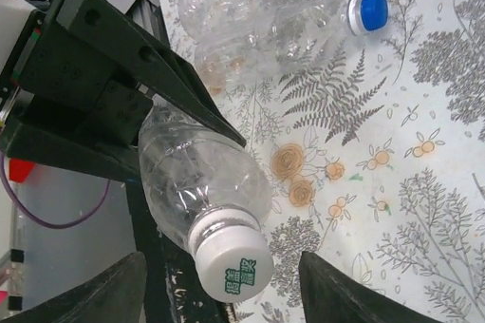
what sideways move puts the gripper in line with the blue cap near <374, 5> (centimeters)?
12.6 cm to the right.
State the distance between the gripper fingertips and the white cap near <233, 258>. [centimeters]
1.2 cm.
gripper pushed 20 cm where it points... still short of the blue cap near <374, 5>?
Yes.
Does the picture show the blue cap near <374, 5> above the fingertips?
Yes.
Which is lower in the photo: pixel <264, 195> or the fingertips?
The fingertips.
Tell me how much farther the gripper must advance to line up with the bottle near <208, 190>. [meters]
0.032 m.
